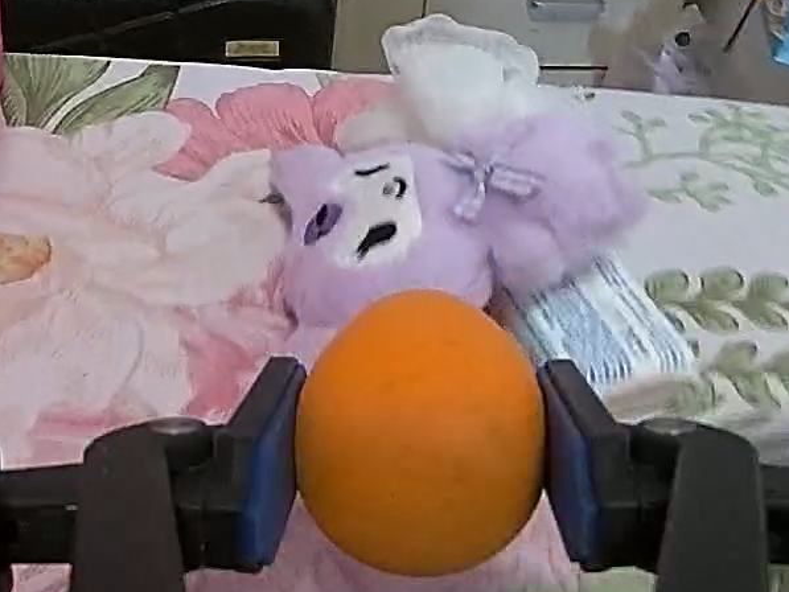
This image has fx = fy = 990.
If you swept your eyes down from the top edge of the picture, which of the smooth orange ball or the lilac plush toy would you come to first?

the lilac plush toy

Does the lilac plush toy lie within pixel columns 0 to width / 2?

no

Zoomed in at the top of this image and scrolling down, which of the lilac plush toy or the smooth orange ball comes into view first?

the lilac plush toy

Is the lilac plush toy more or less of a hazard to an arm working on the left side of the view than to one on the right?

less

